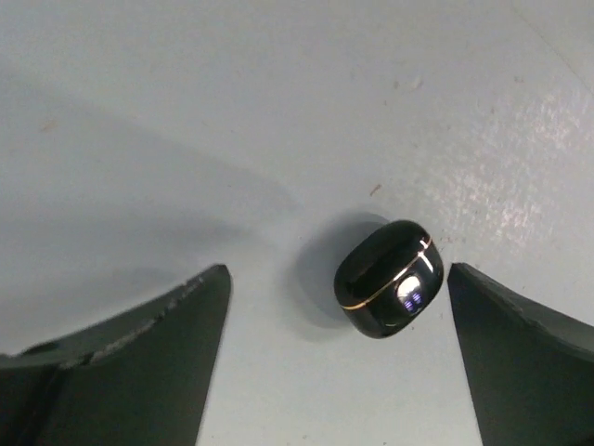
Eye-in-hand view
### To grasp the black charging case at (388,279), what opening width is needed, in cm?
5.2

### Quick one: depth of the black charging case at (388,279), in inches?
6.7

